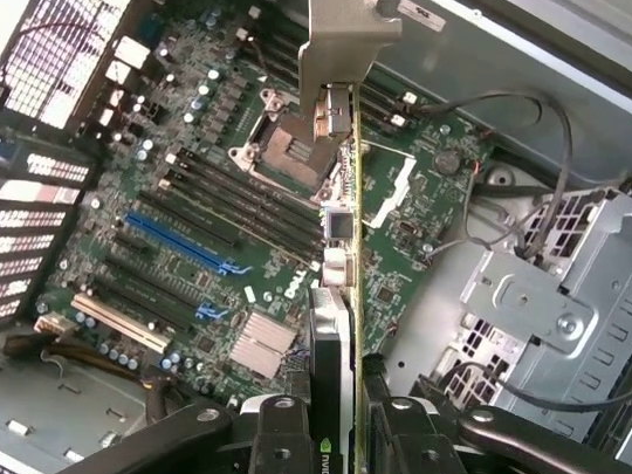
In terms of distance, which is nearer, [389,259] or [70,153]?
[70,153]

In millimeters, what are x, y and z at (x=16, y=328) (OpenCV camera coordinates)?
(-244, 75, 369)

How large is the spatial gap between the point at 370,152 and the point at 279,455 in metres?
0.327

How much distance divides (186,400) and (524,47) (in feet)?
1.088

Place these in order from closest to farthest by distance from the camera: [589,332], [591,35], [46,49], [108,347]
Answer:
[46,49] → [589,332] → [108,347] → [591,35]

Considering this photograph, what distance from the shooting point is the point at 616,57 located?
430 millimetres

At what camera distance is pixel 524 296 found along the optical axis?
0.316m

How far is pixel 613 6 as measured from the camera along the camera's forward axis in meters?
0.424

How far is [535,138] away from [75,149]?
36.0cm

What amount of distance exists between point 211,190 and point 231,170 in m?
0.024

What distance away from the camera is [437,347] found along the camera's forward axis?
0.412 meters

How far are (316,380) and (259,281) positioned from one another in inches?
10.45

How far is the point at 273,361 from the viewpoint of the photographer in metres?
0.385

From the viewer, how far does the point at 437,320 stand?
411 mm

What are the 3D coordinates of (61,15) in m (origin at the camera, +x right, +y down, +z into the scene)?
(-0.160, -0.139, 0.283)

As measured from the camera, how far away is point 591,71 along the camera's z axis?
0.805 feet

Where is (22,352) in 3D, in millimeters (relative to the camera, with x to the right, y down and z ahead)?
(-209, 83, 322)

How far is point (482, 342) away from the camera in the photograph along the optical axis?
0.377 metres

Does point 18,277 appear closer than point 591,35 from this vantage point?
Yes

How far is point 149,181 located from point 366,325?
221 millimetres

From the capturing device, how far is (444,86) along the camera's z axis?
0.359m

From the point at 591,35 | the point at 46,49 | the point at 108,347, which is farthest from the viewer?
the point at 591,35

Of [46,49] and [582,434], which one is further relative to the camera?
[582,434]
